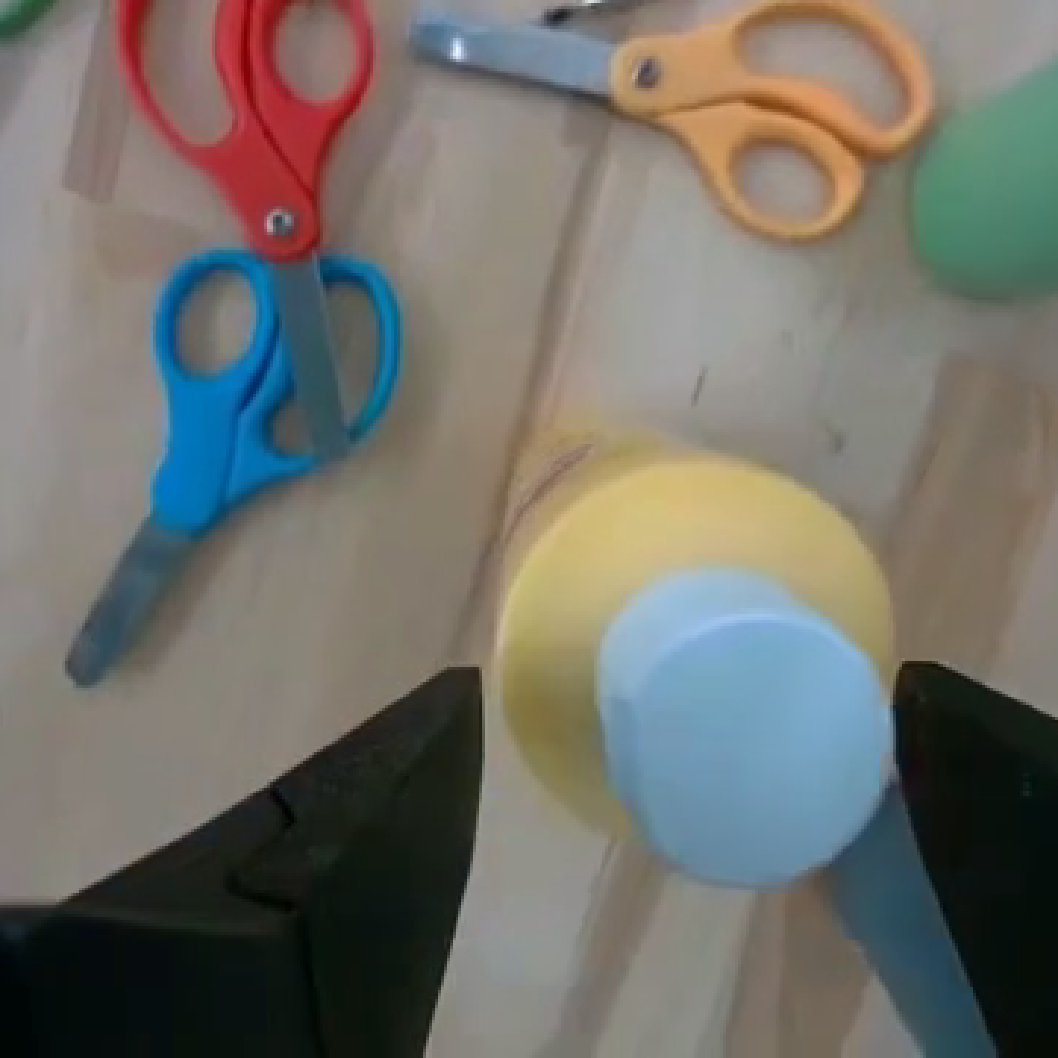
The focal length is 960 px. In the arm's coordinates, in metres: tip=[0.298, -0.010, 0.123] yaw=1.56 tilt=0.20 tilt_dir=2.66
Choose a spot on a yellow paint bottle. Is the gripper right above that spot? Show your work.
Yellow paint bottle: pixel (692, 692)
Where the gripper would land: (693, 704)
Error right in the picture ≈ -0.004 m
Error up in the picture ≈ 0.009 m
Picture right, in the arm's axes = (cos(yaw), sin(yaw)) = (cos(1.56), sin(1.56)) = (0.011, 1.000)
Picture up, in the arm's axes = (-sin(yaw), cos(yaw)) = (-1.000, 0.011)
Move = error right × picture right + error up × picture up = -0.004 × (0.011, 1.000) + 0.009 × (-1.000, 0.011) = (-0.009, -0.004) m
Goal = tip + move = (0.298, -0.010) + (-0.009, -0.004) = (0.289, -0.014) m
Distance to move = √((-0.009)² + (-0.004)²) = 0.010 m
Lined up (within 0.02 m)? 0.010 < 0.02, so yes
